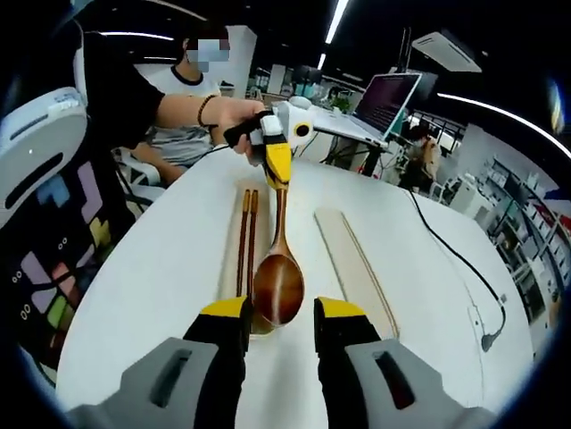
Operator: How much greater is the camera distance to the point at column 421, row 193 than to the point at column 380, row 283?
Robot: 140.1 centimeters
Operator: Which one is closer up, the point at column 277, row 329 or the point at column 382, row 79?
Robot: the point at column 277, row 329
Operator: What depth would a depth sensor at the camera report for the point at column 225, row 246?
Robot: 22.2 centimeters
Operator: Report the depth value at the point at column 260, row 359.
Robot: 12.7 centimeters
